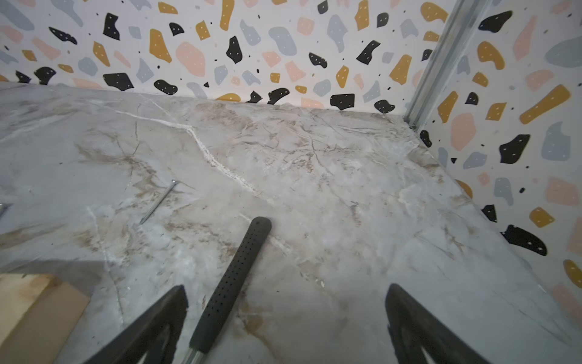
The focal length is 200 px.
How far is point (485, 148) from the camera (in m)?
0.332
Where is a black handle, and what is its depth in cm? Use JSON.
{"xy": [225, 294], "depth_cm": 15.4}
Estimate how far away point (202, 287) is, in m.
0.171
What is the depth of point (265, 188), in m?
0.258
